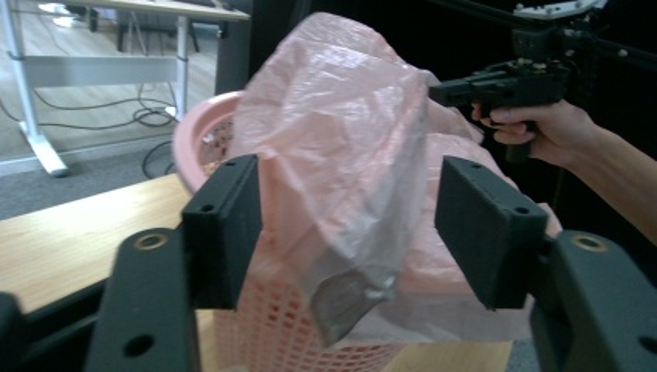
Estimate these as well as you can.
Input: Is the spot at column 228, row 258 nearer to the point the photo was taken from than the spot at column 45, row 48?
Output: yes
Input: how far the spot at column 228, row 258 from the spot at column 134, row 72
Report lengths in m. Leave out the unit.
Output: 2.12
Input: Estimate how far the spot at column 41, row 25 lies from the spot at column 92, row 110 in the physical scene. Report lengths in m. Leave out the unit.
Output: 1.77
